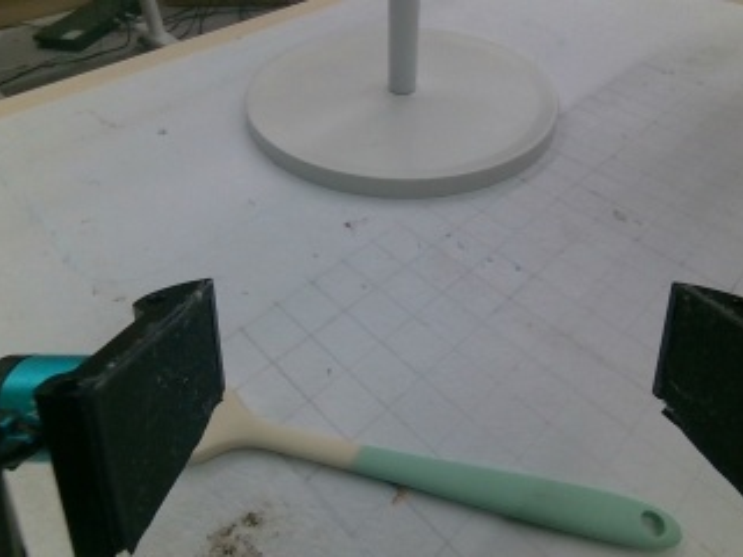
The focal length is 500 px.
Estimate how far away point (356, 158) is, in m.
0.28
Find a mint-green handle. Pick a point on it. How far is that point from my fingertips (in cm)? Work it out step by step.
Where the fingertips would meet: pixel (434, 305), depth ≈ 11.2 cm
Mint-green handle: pixel (607, 516), depth ≈ 16.2 cm
Ahead = object depth − fingertip depth = 16.2 − 11.2 = 5.0 cm
Right of the fingertips ≈ 6.1 cm
Down from the fingertips ≈ 7.2 cm
Total distance = √(ahead² + right² + down²) = √(5.0² + 6.1² + 7.2²) = 10.7 cm
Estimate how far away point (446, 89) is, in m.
0.34
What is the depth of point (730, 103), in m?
0.36
